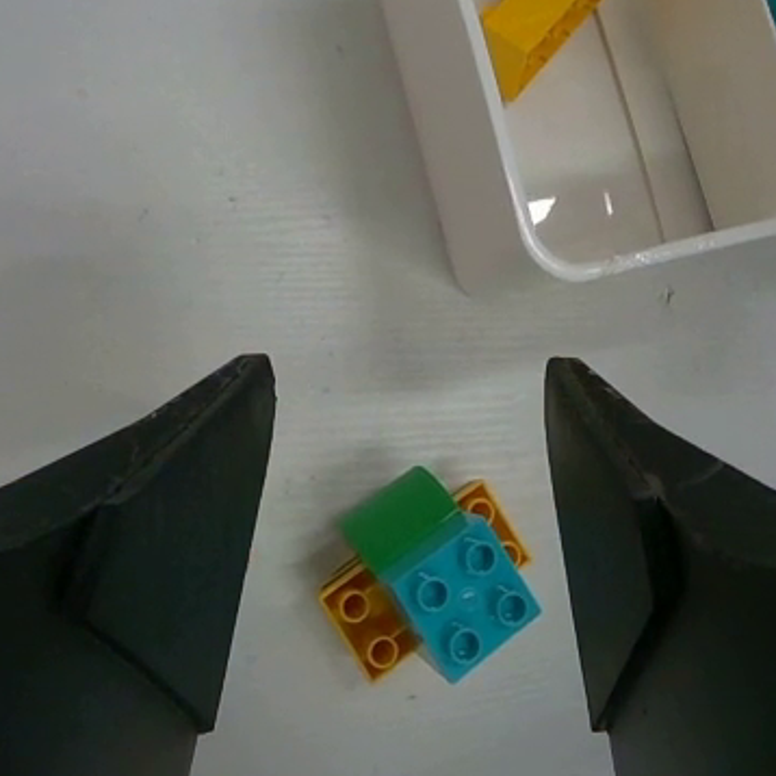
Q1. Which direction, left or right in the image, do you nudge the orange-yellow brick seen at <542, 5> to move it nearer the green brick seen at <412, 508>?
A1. left

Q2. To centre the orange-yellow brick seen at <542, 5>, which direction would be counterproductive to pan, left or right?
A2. left

